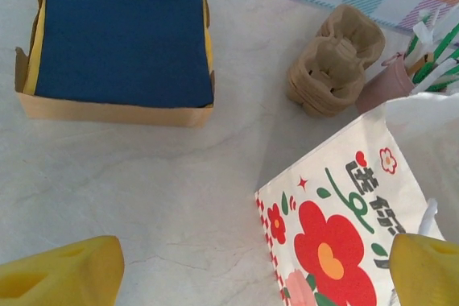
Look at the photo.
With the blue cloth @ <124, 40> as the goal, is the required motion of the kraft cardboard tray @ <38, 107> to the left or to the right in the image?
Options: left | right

right

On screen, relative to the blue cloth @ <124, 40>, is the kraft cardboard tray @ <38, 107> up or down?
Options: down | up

down

